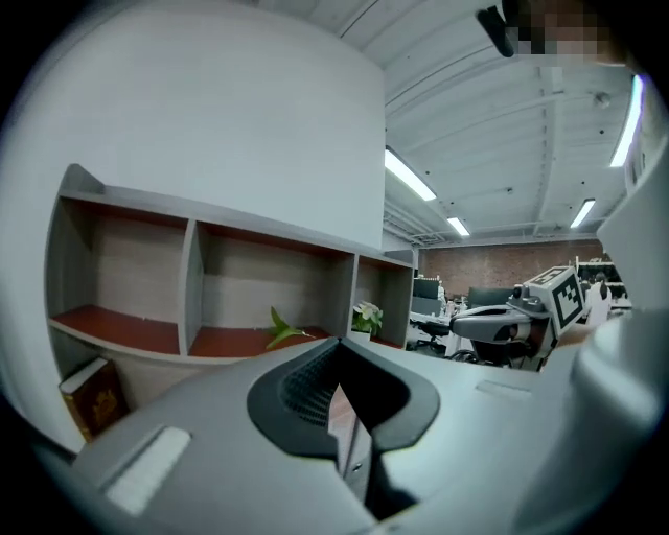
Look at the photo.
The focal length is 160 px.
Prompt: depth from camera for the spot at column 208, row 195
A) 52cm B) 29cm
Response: B

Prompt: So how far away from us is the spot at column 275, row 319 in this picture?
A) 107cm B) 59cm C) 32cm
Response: C

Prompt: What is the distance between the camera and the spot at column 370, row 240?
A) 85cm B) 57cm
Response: B

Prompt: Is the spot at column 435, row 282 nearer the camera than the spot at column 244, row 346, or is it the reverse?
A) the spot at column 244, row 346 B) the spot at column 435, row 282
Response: A

